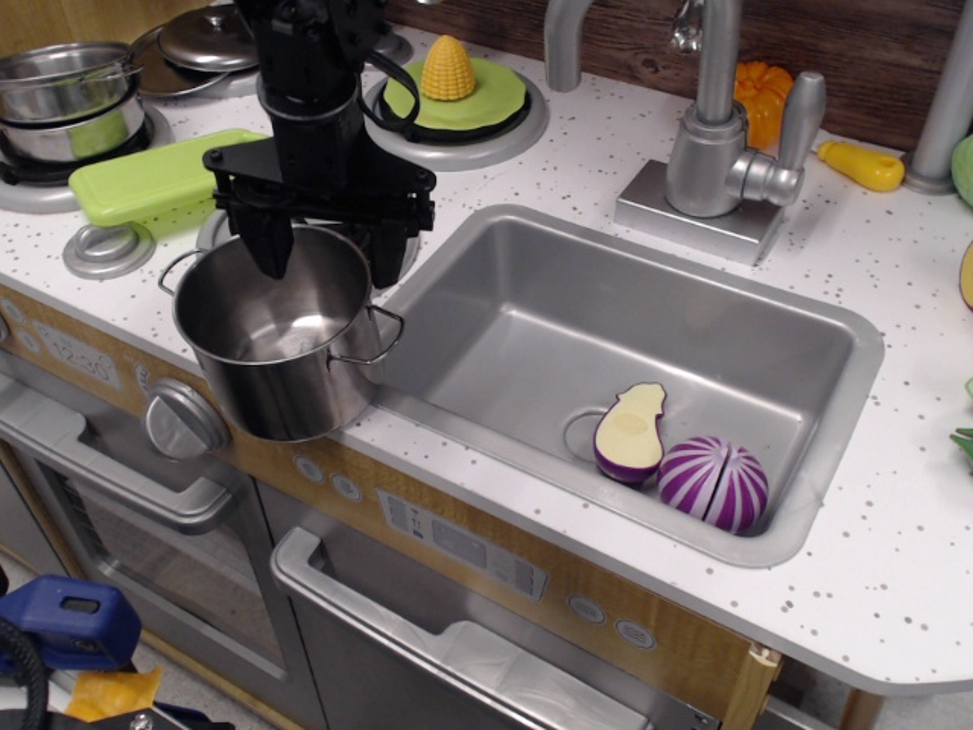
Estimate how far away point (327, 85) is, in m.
0.36
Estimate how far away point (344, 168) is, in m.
0.39
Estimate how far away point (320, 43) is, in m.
0.34
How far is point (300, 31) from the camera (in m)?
0.34
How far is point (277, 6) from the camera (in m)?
0.34
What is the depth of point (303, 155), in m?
0.39
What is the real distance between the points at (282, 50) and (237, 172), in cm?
7.5
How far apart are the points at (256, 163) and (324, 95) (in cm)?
6.4
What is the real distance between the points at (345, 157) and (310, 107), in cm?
3.4
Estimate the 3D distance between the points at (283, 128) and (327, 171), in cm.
2.7
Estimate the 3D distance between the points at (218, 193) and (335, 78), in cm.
9.5
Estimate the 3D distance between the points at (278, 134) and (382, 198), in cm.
6.0
